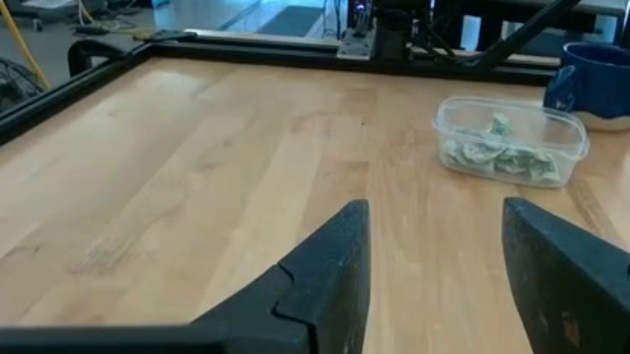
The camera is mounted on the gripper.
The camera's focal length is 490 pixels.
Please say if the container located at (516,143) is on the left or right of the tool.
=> The answer is right.
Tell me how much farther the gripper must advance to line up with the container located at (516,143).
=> Estimated 336 millimetres.
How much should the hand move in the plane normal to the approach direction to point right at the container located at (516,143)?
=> You'd move 110 millimetres right and 117 millimetres down.
